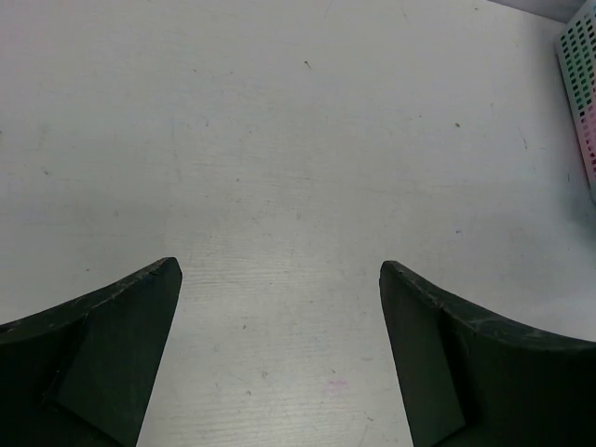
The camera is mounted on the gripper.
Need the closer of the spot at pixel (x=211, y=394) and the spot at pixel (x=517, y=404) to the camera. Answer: The spot at pixel (x=517, y=404).
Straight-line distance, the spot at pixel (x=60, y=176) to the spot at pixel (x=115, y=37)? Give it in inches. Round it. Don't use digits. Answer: Six inches.
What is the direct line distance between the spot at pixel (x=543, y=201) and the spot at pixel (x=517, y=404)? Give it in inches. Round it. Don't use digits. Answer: Twenty inches.
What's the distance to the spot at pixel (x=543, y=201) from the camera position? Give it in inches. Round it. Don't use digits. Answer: Nineteen inches.
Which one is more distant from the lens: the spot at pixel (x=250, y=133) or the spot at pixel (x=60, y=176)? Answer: The spot at pixel (x=250, y=133).
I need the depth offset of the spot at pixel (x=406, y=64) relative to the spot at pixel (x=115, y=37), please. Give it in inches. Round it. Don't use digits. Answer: Four inches.
